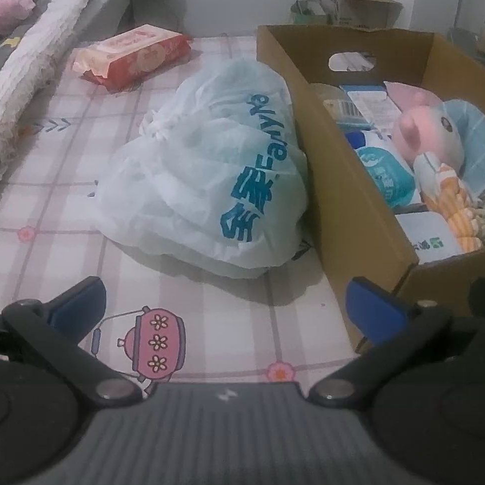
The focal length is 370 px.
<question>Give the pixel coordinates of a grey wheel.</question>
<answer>This image doesn't seem to have a grey wheel in it.</answer>
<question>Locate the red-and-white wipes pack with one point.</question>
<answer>(133,55)</answer>
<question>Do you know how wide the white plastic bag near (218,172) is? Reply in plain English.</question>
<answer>roughly 0.150 metres</answer>
